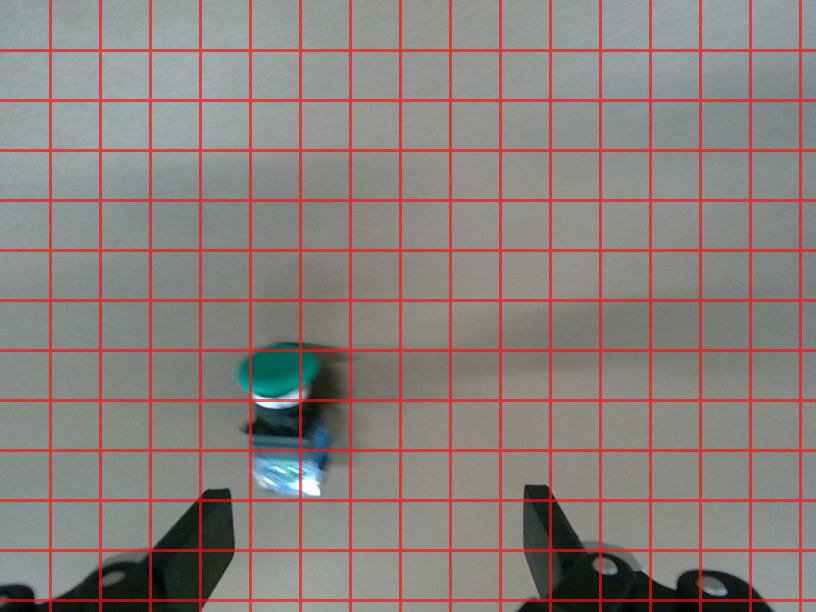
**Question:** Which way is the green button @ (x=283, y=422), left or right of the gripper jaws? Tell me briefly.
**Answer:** Should be left.

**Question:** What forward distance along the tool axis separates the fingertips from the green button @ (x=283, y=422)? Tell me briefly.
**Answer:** About 8.3 centimetres.

